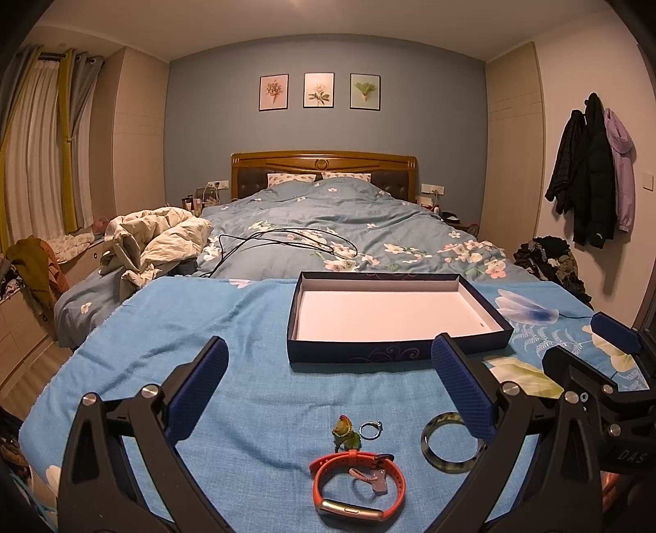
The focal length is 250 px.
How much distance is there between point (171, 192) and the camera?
243.3 centimetres

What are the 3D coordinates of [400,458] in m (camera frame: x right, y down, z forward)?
(0.059, 0.160, 0.157)

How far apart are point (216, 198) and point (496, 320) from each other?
266.4 cm

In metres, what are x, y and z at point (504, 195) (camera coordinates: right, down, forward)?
(1.706, -0.676, 1.958)

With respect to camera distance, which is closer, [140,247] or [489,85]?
[140,247]

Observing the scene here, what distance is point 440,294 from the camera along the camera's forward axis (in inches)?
16.70

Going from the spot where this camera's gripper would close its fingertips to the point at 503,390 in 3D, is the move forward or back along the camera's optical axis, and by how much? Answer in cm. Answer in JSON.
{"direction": "back", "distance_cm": 7.0}

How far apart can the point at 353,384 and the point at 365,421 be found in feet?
0.162

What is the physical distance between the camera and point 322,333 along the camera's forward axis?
0.321 meters

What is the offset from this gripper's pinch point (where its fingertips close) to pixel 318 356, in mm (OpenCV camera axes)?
(-12, 67, 137)

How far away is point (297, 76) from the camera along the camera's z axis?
1.971 m

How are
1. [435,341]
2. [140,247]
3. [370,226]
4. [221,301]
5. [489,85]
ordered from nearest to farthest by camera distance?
[435,341] < [221,301] < [140,247] < [370,226] < [489,85]

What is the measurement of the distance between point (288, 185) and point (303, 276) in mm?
1801

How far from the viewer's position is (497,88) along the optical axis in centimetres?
166.4

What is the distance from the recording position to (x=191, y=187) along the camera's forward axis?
7.927 ft

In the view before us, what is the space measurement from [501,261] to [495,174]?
6.211ft

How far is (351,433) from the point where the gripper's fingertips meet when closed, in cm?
11.3

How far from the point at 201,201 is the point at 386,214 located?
1946 mm

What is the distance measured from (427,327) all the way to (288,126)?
7.892 ft

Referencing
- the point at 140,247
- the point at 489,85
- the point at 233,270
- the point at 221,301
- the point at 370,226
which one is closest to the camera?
the point at 221,301

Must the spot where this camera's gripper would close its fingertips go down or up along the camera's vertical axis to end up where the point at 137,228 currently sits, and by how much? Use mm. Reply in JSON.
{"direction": "up", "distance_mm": 155}

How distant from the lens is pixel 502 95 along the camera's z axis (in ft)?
5.318

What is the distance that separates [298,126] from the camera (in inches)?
85.83

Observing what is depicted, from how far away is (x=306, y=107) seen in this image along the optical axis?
2.102 metres

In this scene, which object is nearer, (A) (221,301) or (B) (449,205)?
(A) (221,301)

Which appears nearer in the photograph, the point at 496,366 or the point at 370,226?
the point at 496,366

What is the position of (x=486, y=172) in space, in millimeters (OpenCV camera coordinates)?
(1717, -1012, 2244)
